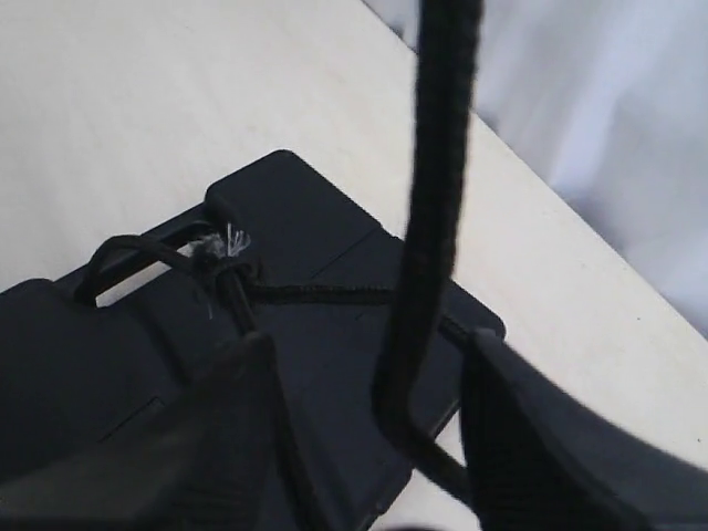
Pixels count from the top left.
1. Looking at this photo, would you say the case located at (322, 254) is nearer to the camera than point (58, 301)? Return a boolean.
false
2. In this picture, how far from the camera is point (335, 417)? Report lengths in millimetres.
286 mm
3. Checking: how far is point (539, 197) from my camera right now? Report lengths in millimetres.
538 mm
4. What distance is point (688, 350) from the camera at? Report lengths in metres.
0.456 m
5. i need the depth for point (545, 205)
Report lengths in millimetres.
532 mm
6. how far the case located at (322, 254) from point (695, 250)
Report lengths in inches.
12.7 in
